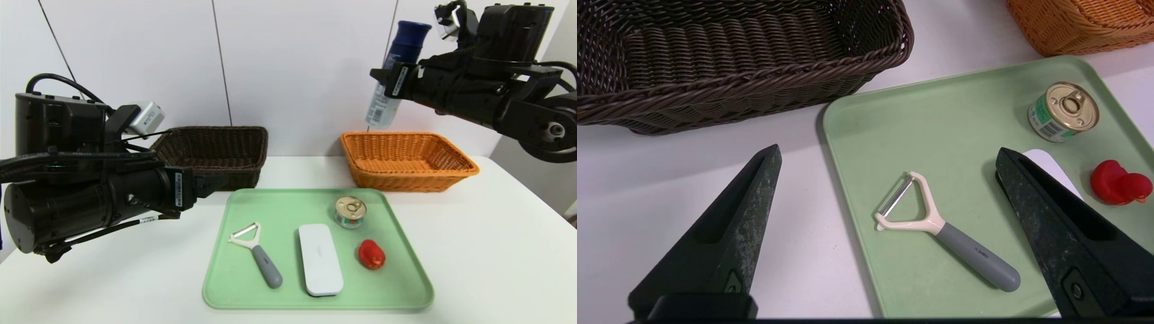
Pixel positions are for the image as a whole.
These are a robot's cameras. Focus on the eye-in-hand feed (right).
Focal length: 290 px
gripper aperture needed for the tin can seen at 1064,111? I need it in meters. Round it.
roughly 0.07 m
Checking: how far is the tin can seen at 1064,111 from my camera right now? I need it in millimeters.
Its depth is about 328 mm.
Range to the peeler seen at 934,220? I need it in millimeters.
I'd say 277 mm.
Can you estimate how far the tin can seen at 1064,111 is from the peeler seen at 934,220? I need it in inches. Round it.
8 in or so.
